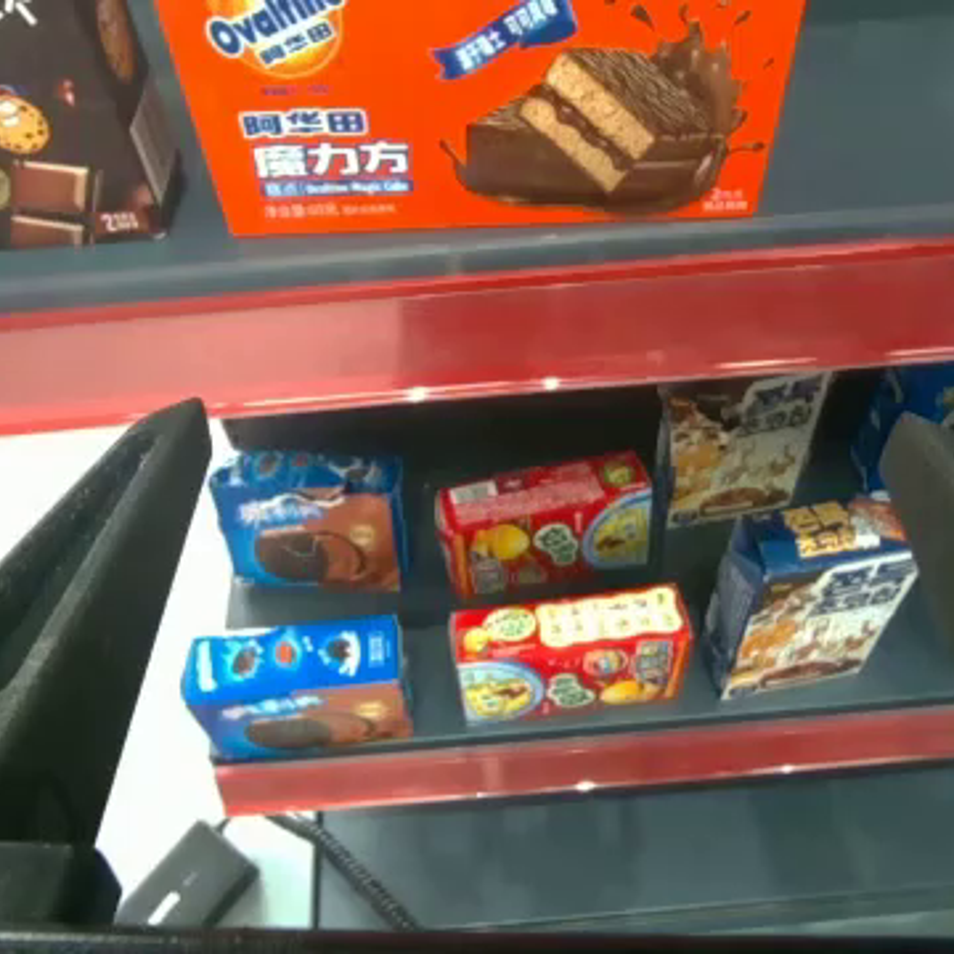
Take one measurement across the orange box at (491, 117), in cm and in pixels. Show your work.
Actual size: about 15.4 cm
Opposite edges: (194, 117), (777, 117)
Apparent size = 777 - 194 = 583 px
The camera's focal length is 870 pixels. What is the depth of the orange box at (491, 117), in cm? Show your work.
Distance from the camera = focal length * actual size / apparent size = 870 * 15.4 / 583 = 23.0 cm
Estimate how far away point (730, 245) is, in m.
0.25
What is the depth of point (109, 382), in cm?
25.1
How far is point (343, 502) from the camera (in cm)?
54.1
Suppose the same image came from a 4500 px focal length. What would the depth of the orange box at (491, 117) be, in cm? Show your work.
Distance from the camera = focal length * actual size / apparent size = 4500 * 15.4 / 583 = 118.9 cm
